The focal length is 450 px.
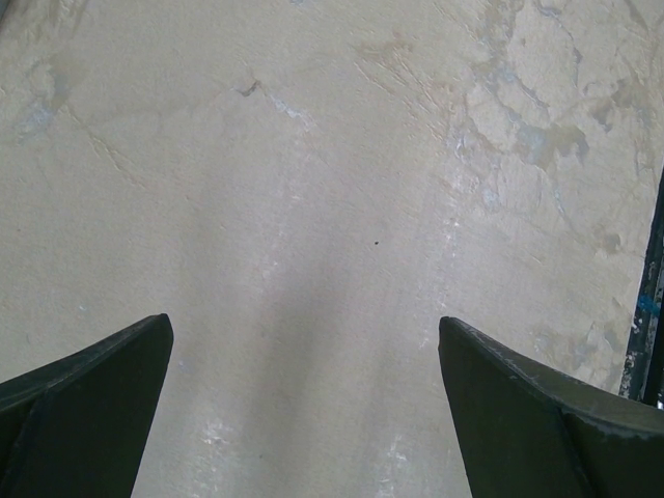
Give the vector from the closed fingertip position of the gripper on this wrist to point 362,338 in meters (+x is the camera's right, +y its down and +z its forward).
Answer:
(0.026, 0.024, 0.097)

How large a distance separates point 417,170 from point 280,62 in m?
0.102

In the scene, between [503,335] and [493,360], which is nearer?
[493,360]

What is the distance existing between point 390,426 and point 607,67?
0.263m

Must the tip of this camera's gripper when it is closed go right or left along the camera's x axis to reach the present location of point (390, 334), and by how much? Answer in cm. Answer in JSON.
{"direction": "right", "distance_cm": 4.2}

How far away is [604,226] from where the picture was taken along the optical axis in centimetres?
27.4

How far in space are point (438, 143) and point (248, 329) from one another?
15.3 centimetres

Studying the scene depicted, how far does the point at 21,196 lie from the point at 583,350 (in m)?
0.323

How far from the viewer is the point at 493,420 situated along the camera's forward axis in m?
0.100

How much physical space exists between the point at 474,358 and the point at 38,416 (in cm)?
9.4

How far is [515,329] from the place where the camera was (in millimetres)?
257

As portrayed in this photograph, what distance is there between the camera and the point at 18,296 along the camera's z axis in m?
0.225

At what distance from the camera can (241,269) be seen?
0.242m

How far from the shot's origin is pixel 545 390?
8.5 cm

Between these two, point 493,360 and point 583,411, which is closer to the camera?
point 583,411

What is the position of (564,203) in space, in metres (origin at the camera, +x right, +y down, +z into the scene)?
(0.141, -0.027, 0.272)

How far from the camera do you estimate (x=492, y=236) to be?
263mm

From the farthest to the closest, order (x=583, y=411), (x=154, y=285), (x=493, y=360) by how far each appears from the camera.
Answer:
(x=154, y=285)
(x=493, y=360)
(x=583, y=411)

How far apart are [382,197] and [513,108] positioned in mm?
102

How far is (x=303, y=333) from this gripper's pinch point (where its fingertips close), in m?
0.096

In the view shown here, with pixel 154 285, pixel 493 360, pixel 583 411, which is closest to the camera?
pixel 583 411

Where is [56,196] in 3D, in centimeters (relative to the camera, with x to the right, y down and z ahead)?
(-14.6, -2.8, 23.4)

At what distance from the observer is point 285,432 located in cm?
23.4

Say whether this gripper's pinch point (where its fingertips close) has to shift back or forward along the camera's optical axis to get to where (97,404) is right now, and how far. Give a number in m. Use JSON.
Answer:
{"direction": "back", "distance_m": 0.050}

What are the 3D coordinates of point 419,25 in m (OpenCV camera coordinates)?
(0.054, -0.138, 0.276)

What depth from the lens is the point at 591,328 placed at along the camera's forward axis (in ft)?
0.865

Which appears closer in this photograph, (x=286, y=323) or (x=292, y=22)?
(x=286, y=323)
